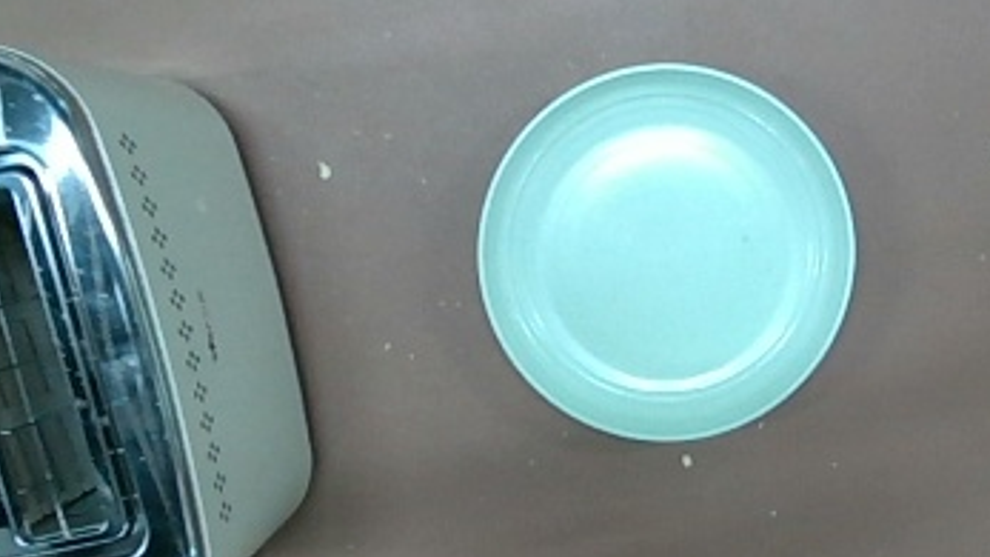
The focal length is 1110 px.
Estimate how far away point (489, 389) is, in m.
0.616
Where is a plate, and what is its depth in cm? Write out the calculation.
Pixel: (669, 227)
Edges: (480, 252), (854, 252)
Size in the image = 854 - 480 = 374 px
Actual size: about 19.8 cm
Depth = focal length * actual size / size in the image = 1110 * 19.8 / 374 = 58.8 cm
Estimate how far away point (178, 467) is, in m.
0.437
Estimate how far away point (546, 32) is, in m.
0.589
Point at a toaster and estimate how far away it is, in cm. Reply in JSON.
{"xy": [58, 215], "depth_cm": 41.6}
